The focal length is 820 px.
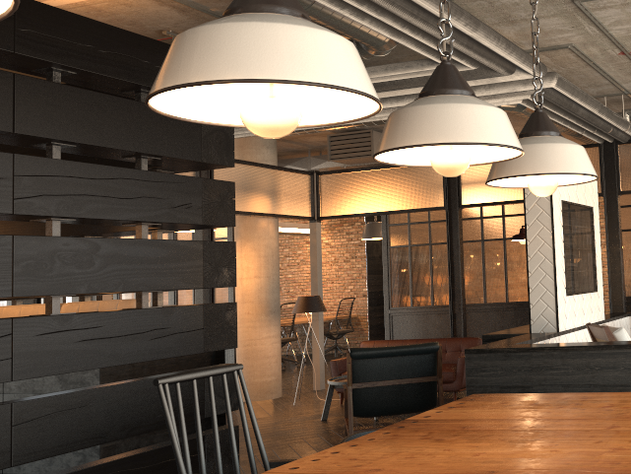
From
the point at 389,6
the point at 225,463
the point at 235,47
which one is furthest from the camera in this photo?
the point at 225,463

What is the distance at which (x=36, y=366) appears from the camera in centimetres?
453

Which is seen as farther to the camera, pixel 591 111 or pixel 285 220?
pixel 285 220

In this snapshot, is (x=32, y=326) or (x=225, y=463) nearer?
(x=32, y=326)

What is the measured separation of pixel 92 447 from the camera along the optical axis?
483 cm

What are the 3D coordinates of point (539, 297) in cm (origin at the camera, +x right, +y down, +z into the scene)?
(165, 47, 607)

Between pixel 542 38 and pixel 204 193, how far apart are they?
2.73 m

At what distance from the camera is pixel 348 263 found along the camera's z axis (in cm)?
1629

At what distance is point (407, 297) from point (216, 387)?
6123 millimetres

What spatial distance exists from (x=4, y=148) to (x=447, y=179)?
4.94m

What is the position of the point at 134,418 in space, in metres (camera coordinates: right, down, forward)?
(-0.91, 0.97, 4.97)

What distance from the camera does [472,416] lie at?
111 inches

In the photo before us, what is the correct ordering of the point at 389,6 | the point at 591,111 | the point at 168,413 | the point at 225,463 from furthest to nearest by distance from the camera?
the point at 591,111 → the point at 225,463 → the point at 389,6 → the point at 168,413

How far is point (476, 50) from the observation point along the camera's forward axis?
519cm

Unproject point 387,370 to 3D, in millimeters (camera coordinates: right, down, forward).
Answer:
(552, 1031, 6537)

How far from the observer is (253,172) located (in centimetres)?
1003

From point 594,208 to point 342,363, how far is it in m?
3.55

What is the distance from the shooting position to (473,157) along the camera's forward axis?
2122 mm

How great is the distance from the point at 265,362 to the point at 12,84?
6.24m

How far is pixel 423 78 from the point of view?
603cm

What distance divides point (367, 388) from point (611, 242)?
12.1 feet

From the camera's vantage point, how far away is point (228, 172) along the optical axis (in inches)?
382

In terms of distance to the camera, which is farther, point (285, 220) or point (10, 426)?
point (285, 220)
